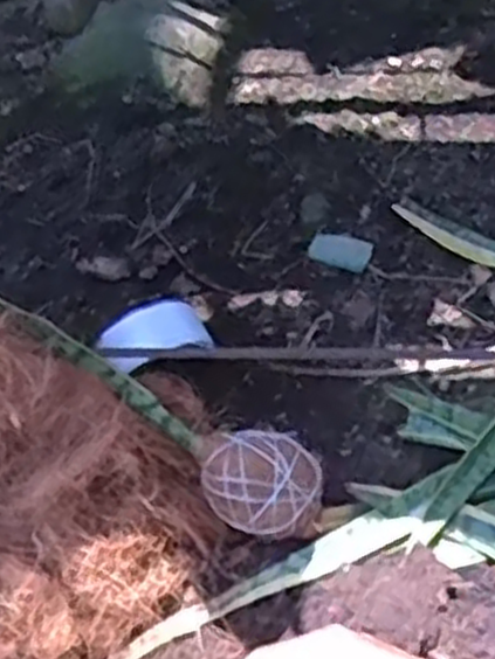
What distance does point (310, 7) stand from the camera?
1079 mm

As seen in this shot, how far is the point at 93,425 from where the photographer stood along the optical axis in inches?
23.64

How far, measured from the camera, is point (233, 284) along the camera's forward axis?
836mm

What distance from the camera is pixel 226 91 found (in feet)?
3.297

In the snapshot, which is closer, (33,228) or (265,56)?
(33,228)

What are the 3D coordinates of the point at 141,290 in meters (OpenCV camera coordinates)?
(-0.095, -0.036, 0.855)

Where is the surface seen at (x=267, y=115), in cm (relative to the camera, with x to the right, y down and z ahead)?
(2.1, -22.5, 96.5)

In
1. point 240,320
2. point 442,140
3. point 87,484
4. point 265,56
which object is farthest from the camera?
point 265,56

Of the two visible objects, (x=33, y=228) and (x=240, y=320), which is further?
(x=33, y=228)

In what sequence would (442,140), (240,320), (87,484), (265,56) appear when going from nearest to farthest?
(87,484), (240,320), (442,140), (265,56)

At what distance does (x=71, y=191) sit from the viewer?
0.939m

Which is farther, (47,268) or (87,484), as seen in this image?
(47,268)

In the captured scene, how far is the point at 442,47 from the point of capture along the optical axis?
0.994m

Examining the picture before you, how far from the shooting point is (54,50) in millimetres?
1004

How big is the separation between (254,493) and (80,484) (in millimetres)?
118

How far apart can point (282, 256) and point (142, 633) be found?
1.135 feet

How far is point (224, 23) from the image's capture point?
3.544 feet

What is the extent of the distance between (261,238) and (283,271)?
0.151 ft

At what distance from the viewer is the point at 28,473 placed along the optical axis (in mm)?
609

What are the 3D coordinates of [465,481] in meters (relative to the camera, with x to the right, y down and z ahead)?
(0.156, 0.109, 0.667)

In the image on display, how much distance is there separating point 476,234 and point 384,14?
14.50 inches

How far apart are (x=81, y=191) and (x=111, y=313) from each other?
0.155 metres

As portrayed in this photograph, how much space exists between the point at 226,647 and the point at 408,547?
0.139 m
